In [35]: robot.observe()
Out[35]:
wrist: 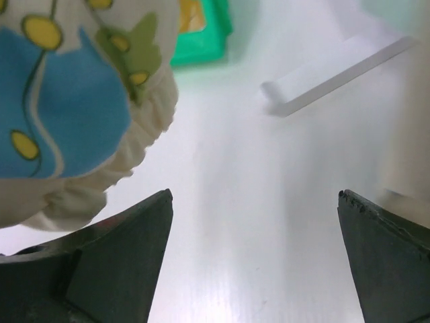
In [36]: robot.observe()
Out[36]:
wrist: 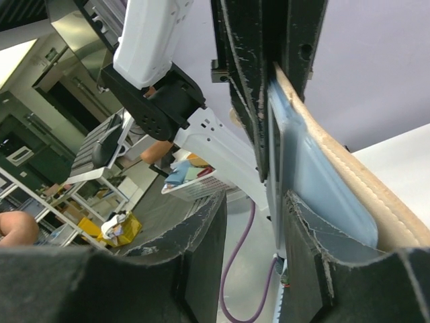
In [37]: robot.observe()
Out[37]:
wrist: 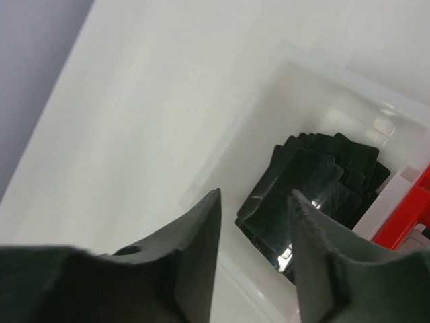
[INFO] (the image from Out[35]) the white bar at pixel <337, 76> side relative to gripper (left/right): Right
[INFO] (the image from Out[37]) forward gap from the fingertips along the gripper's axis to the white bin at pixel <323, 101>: 12.0 cm
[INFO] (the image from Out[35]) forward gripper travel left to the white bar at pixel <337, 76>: 15.1 cm
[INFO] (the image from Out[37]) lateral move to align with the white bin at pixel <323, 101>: Right by 5.9 cm
